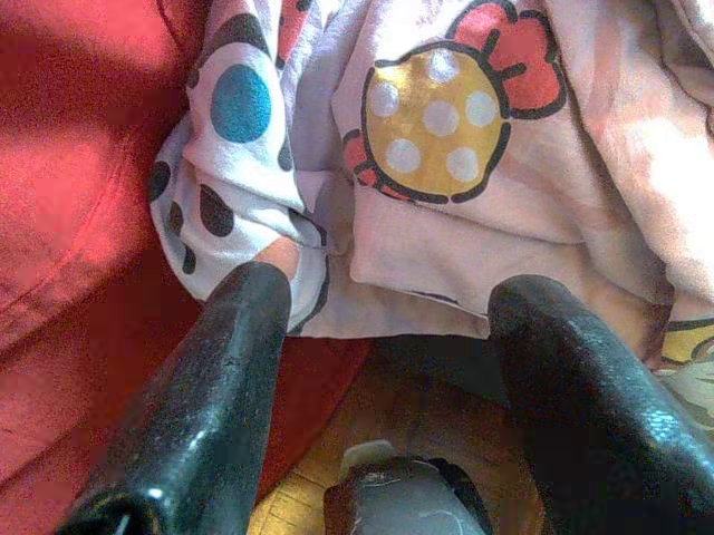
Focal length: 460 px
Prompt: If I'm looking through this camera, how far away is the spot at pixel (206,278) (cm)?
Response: 18.7cm.

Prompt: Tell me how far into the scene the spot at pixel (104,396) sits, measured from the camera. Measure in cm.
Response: Estimated at 21.5cm.

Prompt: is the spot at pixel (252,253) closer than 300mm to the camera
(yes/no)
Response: Yes.

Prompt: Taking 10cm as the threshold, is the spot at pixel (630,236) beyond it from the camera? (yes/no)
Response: Yes.

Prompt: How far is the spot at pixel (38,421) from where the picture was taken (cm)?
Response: Depth: 18.8cm.

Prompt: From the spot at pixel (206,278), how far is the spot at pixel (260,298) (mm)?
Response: Somewhere around 111mm.

